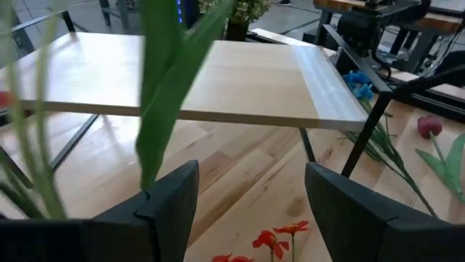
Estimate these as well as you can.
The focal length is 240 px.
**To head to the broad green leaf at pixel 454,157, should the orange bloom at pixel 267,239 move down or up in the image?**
up

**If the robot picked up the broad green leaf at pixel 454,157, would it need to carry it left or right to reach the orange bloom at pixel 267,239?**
left

